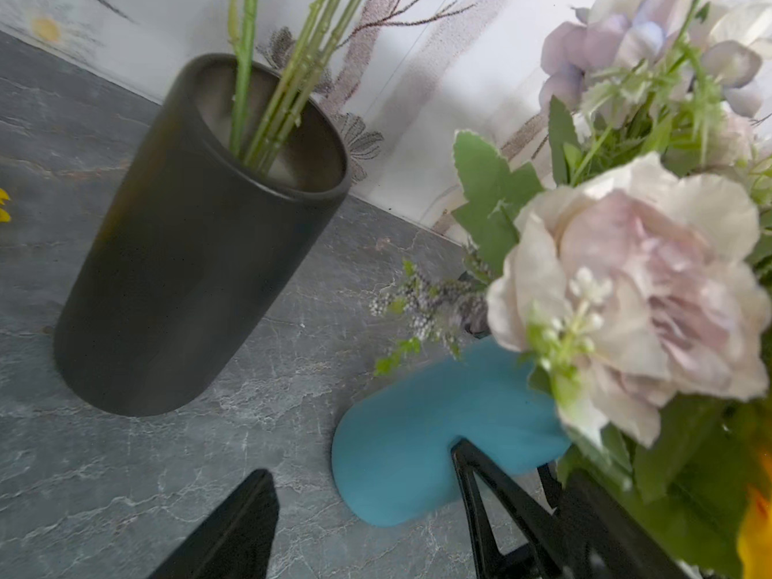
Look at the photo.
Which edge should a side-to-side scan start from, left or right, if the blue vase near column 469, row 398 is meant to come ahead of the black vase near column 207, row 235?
right
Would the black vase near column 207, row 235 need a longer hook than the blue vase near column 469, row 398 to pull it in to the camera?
no
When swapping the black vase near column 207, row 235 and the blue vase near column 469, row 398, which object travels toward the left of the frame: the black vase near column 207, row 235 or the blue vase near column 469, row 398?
the blue vase
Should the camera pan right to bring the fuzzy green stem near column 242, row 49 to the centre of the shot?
no
